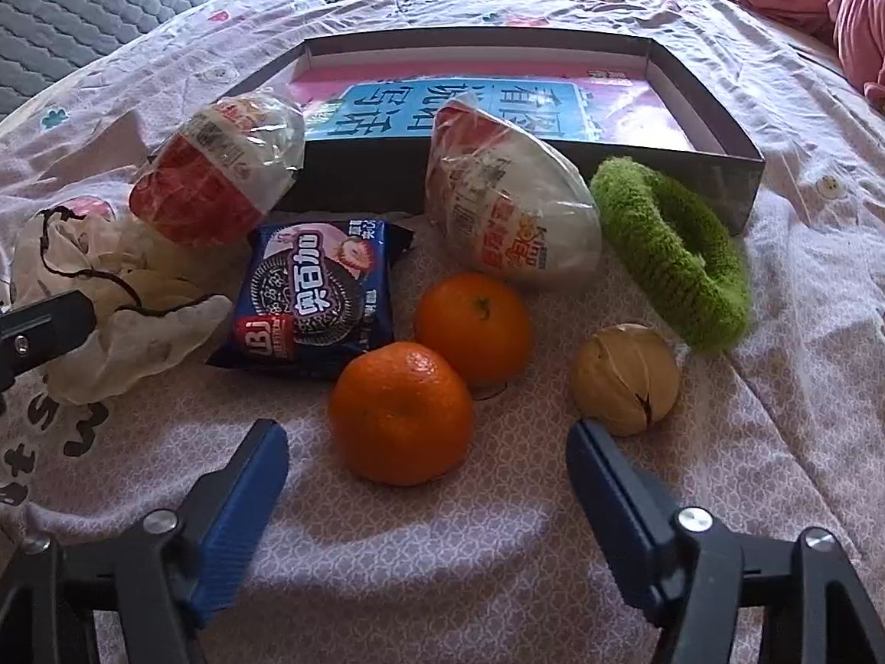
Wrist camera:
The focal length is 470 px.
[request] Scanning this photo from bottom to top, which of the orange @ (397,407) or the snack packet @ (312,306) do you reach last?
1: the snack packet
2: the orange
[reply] 1: the snack packet
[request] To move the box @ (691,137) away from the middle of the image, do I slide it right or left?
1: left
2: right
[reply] 2: right
